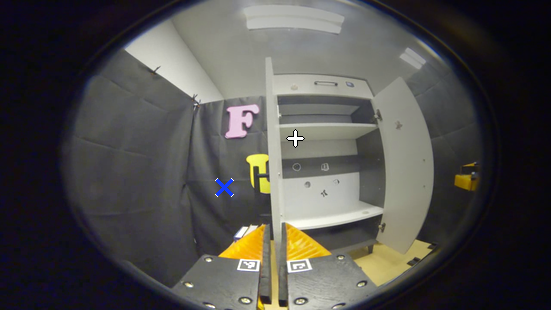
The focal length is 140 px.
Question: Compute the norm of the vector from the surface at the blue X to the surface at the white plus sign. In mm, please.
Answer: 673 mm

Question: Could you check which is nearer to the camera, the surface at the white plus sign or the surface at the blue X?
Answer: the surface at the white plus sign

